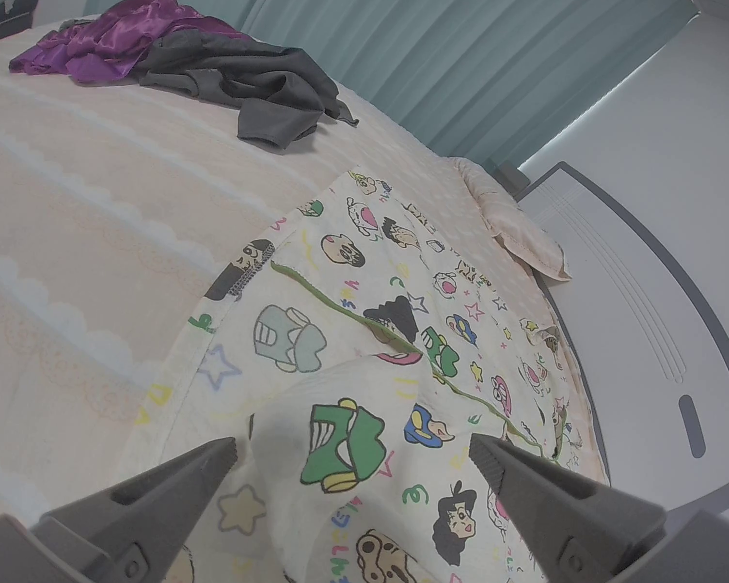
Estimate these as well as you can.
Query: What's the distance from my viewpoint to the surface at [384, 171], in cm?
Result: 43.0
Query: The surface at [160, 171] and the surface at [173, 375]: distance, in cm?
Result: 16.2
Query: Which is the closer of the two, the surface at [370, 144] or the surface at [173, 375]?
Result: surface at [173, 375]
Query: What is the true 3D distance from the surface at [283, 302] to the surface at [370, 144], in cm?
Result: 47.4
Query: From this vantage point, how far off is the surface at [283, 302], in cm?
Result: 15.4
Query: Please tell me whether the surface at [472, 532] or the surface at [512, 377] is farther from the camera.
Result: surface at [512, 377]
